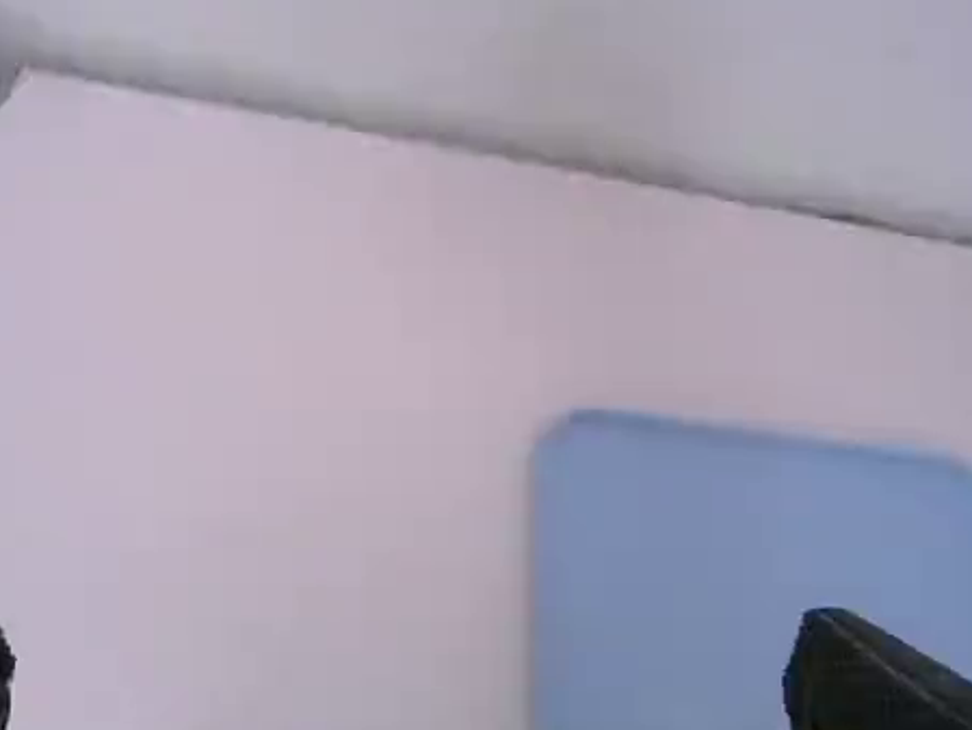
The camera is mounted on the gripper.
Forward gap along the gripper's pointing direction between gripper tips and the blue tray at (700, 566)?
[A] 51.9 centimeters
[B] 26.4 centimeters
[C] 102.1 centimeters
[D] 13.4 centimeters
[B] 26.4 centimeters
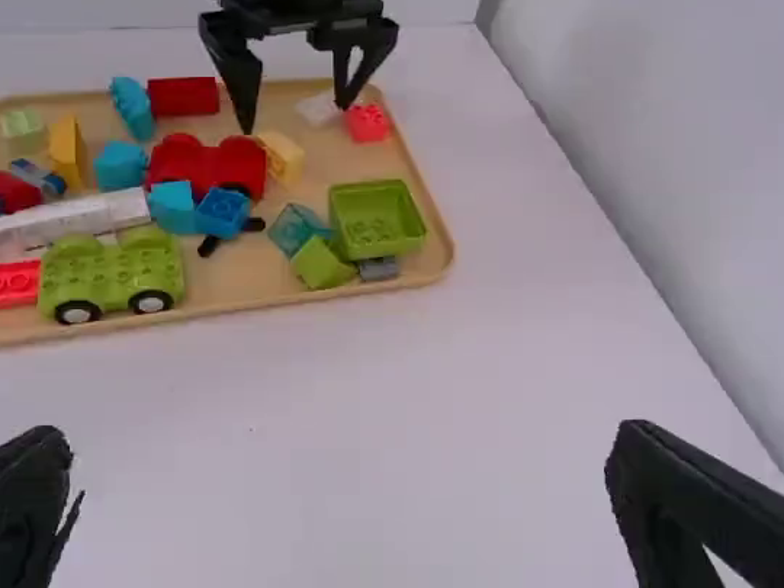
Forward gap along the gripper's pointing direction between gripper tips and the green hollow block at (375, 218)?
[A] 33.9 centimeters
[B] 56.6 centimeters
[A] 33.9 centimeters
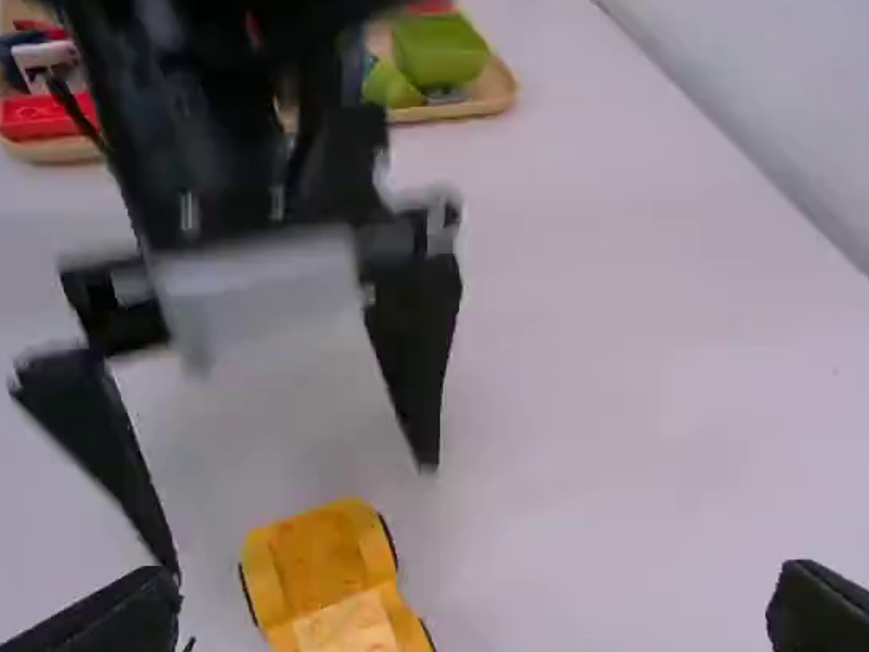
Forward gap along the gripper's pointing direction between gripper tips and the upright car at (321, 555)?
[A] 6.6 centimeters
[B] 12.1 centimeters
[B] 12.1 centimeters
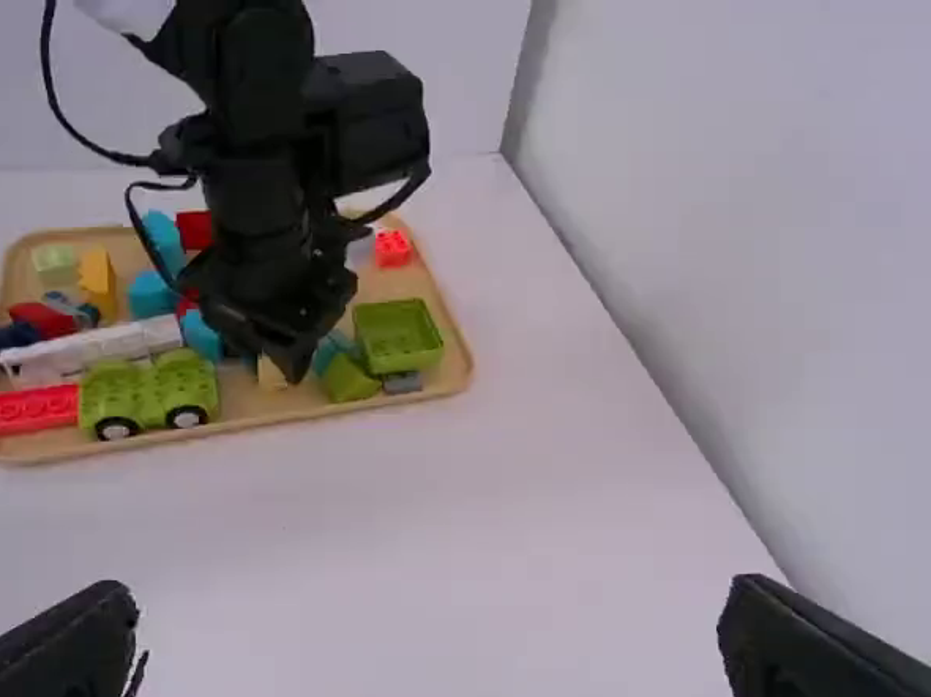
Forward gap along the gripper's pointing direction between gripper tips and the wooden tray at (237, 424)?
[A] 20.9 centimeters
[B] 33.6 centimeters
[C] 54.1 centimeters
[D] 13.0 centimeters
[B] 33.6 centimeters
